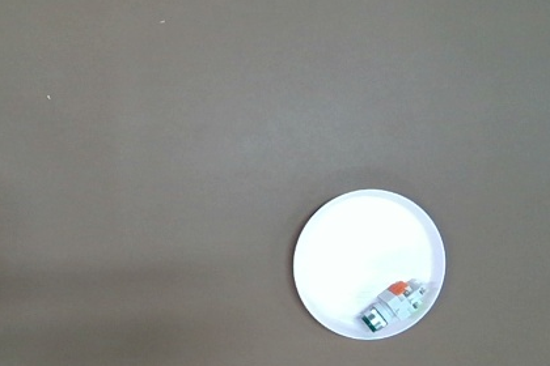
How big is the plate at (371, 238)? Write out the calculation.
Physical span ≈ 18.5 cm
Edges: (293, 264), (444, 264)
Span in pixels = 444 - 293 = 151 px
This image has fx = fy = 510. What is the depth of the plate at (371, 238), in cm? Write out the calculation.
Distance from the camera = focal length × physical span / span in pixels = 510 × 18.5 / 151 = 62.5 cm
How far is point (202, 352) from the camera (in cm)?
64.4
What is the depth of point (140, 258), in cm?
63.6
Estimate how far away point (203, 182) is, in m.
0.628
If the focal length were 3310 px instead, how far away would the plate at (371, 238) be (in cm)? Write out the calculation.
Distance from the camera = focal length × physical span / span in pixels = 3310 × 18.5 / 151 = 405.5 cm
